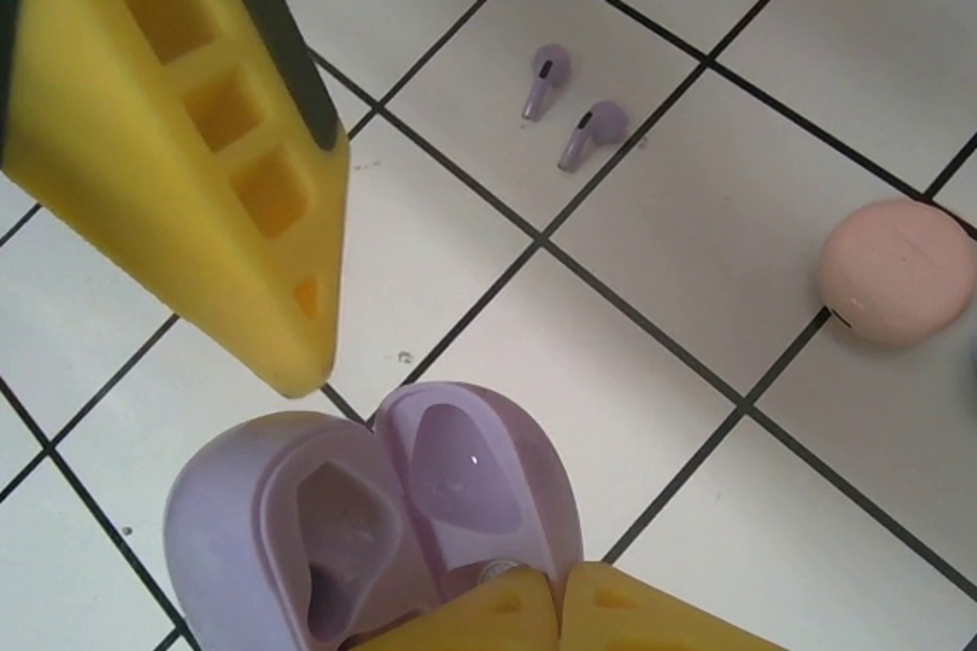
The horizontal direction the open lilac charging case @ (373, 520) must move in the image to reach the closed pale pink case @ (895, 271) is right.
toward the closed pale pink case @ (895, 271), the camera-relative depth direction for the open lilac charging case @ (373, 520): farther
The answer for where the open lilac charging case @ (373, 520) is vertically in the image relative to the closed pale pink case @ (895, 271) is down.
